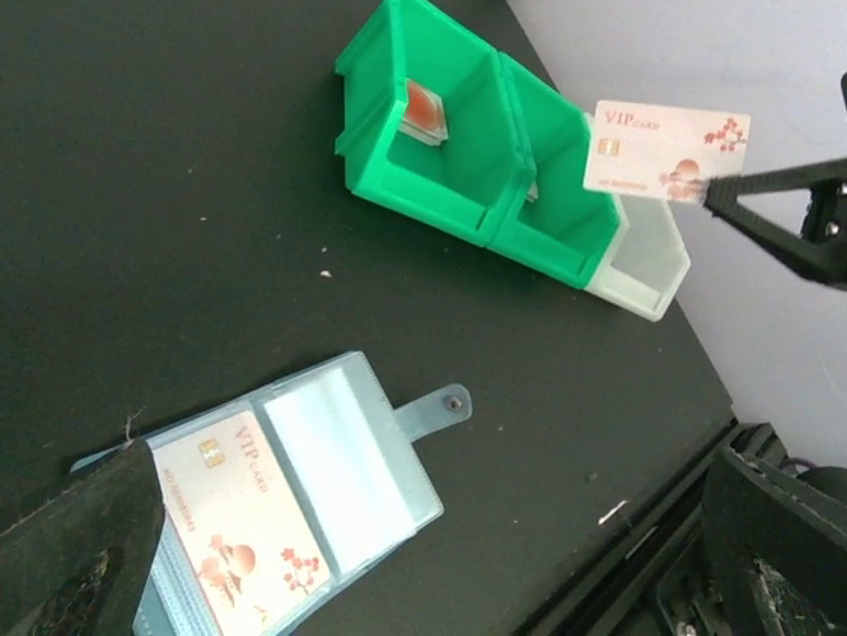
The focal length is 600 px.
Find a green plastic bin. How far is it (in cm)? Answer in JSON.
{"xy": [419, 44], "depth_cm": 49.3}
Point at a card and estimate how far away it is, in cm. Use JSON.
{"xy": [661, 152], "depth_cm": 33.7}
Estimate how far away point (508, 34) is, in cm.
78.3
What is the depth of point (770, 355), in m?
0.716
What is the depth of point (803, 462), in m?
0.694
